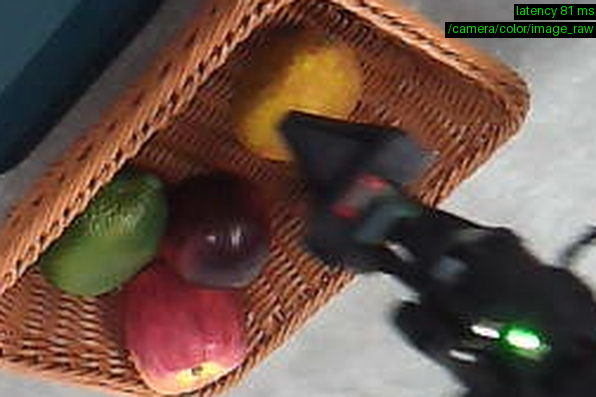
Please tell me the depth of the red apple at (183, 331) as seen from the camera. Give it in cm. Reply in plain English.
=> 58.2 cm from the camera.
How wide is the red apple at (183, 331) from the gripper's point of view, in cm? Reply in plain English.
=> Maybe 7.1 cm.
